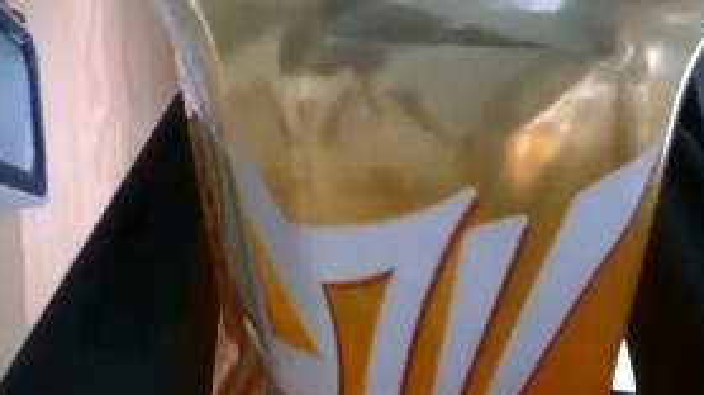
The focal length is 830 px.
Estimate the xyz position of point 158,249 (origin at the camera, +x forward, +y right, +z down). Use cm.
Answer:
(9.1, -2.1, 0.5)

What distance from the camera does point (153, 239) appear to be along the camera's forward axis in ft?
0.302

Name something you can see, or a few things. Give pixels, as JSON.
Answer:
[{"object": "bottle", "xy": [421, 183]}]

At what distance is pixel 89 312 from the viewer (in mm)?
84

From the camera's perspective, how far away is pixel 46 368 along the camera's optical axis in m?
0.078

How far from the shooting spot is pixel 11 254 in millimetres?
660

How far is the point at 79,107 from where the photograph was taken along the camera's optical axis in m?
0.761

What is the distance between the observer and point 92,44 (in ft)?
2.538

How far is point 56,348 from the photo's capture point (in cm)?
8.1

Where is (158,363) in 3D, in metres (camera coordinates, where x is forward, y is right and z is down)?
(0.079, -0.018, 0.015)

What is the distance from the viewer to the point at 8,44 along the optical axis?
0.392 meters
